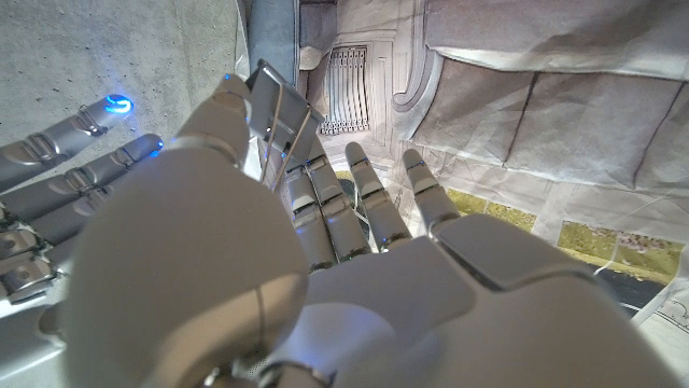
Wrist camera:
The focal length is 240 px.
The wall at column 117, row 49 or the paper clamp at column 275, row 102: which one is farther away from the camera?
The wall.

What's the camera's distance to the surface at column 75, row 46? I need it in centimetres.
Approx. 46.1 cm.

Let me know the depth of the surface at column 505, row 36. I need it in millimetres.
Approx. 399 mm.

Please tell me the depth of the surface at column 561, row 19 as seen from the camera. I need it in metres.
Approx. 0.362 m.

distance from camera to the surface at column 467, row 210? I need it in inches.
Approx. 19.0 in.

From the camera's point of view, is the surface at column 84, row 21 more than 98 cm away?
No.

